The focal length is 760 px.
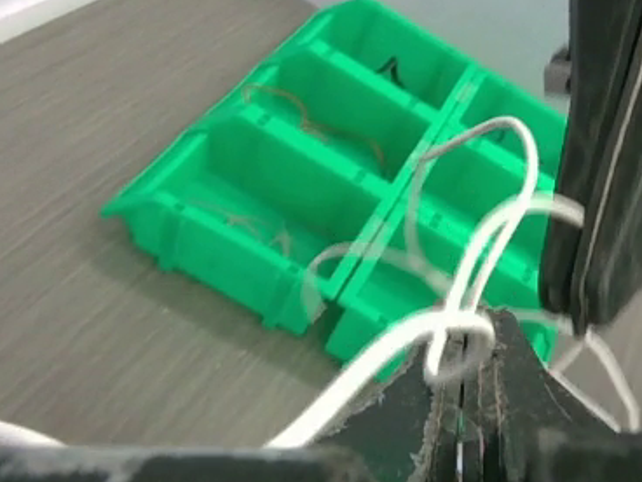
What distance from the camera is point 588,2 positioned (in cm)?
14.6

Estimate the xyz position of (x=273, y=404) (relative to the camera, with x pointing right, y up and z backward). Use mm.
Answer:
(-31, -119, -572)

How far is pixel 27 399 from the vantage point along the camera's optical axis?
531mm

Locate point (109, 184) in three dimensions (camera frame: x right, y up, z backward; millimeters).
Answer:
(-163, 46, -652)

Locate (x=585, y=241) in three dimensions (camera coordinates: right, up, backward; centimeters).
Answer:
(4.9, 0.0, -13.5)

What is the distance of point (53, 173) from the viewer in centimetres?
64.3

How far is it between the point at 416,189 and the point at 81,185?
0.263 m

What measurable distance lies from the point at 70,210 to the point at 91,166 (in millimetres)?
48

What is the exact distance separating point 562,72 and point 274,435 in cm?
41.1

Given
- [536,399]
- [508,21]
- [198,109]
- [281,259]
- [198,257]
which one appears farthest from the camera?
[508,21]

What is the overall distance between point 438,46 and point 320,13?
133 mm

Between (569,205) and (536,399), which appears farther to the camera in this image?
(569,205)

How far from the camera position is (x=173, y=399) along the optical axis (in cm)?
55.6

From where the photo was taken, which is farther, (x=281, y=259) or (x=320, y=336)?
(x=320, y=336)

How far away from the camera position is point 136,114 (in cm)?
70.7

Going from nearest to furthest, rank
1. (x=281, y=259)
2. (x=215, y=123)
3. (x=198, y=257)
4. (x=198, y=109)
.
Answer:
(x=281, y=259) < (x=198, y=257) < (x=215, y=123) < (x=198, y=109)

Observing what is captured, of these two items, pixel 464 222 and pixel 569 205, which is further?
pixel 464 222

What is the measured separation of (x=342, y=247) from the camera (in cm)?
66.3

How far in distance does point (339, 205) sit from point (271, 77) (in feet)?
0.528

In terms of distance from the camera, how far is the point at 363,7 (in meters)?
0.793

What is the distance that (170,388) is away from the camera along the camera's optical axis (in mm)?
560

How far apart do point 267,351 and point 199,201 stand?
0.146m

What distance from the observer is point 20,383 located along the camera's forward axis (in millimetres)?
535
